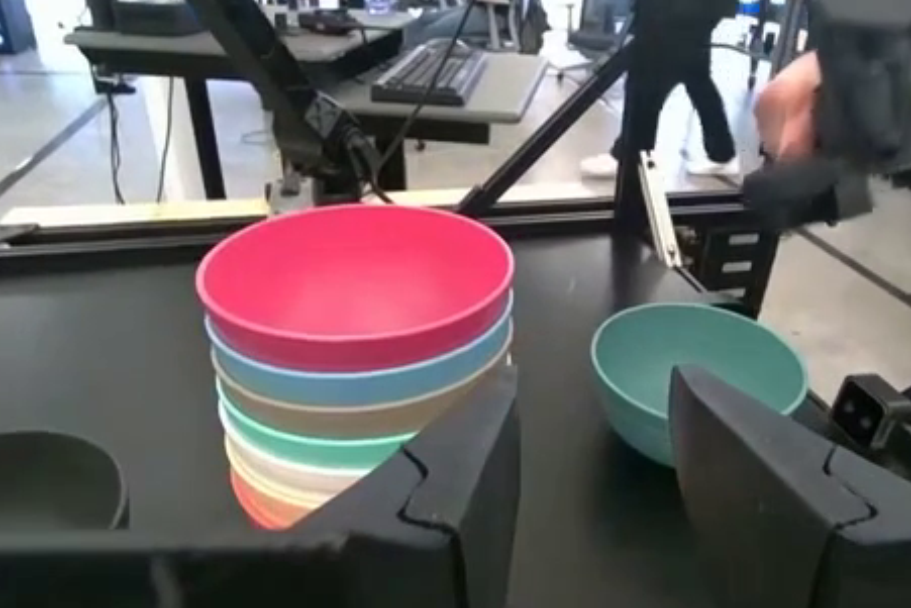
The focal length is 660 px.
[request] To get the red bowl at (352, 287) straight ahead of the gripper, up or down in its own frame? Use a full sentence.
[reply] For pointing at the red bowl at (352, 287), the required vertical shift in the tool frame is down.
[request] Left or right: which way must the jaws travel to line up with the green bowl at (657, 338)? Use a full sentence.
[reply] For alignment with the green bowl at (657, 338), the direction of travel is right.
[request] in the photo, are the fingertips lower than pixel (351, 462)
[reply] No.
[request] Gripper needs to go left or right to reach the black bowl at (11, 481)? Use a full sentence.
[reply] The black bowl at (11, 481) is positioned to the gripper's left.
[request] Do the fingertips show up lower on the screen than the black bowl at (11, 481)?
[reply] No.
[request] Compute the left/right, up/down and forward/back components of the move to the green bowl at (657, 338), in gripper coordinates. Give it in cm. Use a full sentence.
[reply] The TCP reaches the green bowl at (657, 338) after a tool-frame translation of 8.3 cm to the right, 16.1 cm down and 37.6 cm forward.
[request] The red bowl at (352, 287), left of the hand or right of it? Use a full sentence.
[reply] The lateral correction needed for the red bowl at (352, 287) is to the left.
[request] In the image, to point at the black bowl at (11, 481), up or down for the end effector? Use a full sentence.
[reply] Pointing the TCP at the black bowl at (11, 481) means moving it in the image down.
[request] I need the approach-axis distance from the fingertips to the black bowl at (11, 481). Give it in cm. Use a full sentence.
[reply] Only counting the approach direction, the black bowl at (11, 481) is forward of the fingertip plane by 21.6 cm.
